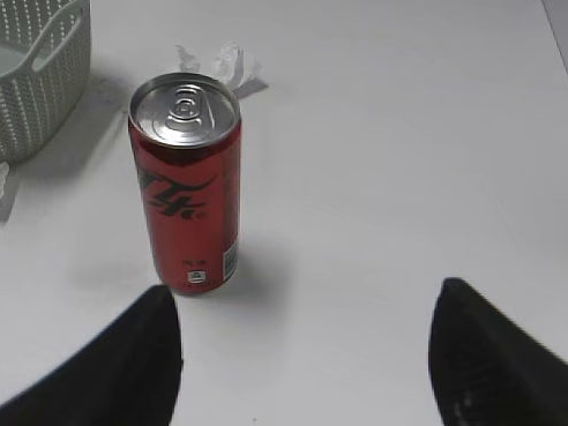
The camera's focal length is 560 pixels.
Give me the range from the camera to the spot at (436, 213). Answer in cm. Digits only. 44.4
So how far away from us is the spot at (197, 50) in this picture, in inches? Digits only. 21.7
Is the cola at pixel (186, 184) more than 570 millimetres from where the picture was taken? no
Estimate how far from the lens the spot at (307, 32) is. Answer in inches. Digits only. 23.0
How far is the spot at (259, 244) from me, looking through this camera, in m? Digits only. 0.414
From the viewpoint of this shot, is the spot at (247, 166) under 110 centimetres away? yes
